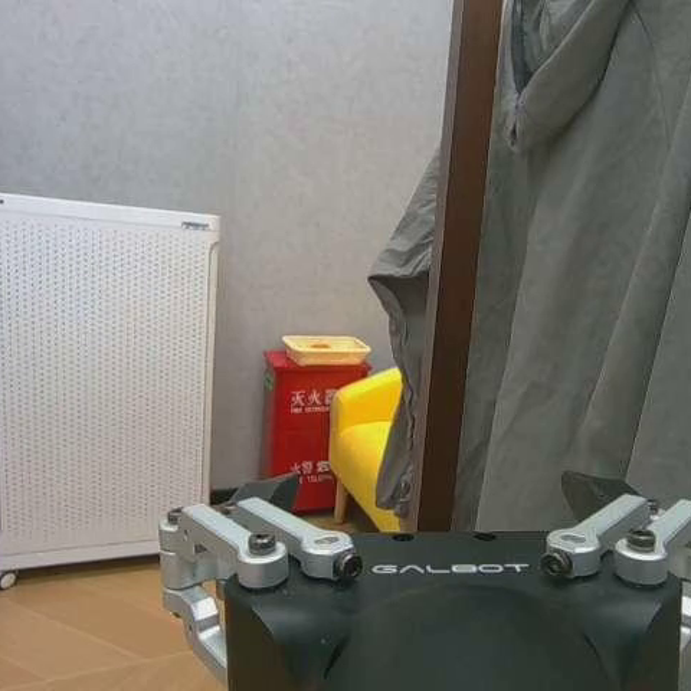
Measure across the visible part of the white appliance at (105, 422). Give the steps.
Actual size ≈ 93.7 cm
Edges: (98, 205), (110, 558)
Size in the image = sqrt((110 - 98)^2 + (558 - 205)^2) = 353 px
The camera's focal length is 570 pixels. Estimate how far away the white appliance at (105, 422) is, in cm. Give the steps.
Distance from the camera = focal length * actual size / size in the image = 570 * 93.7 / 353 = 151.3 cm
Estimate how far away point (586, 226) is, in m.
0.430
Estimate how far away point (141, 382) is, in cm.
149.5
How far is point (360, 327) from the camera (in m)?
2.116
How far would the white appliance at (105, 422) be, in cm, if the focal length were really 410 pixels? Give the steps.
Distance from the camera = focal length * actual size / size in the image = 410 * 93.7 / 353 = 108.8 cm
